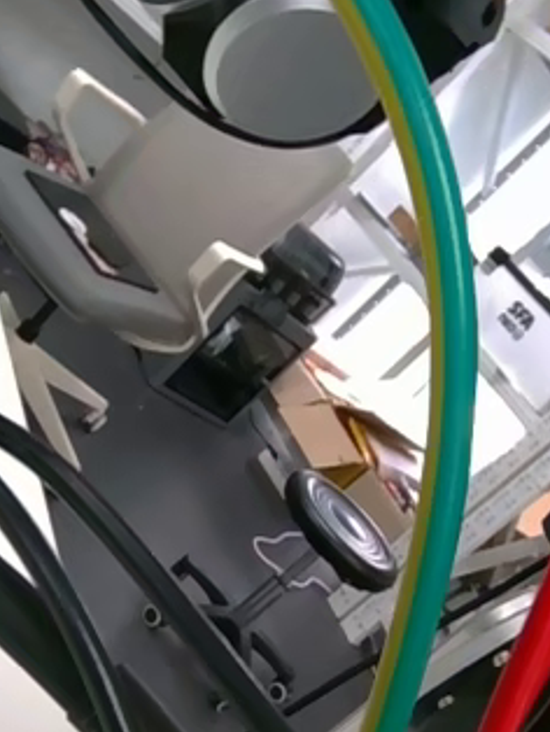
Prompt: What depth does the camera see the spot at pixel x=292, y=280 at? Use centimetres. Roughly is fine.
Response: 300

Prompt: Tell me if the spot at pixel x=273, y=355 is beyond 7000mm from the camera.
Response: Nope.

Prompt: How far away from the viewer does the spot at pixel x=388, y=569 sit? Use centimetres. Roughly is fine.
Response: 177

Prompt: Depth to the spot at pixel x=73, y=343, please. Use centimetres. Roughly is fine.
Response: 267

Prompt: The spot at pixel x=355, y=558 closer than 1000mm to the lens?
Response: Nope.

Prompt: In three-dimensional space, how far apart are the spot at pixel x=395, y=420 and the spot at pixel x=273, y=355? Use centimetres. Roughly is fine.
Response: 49

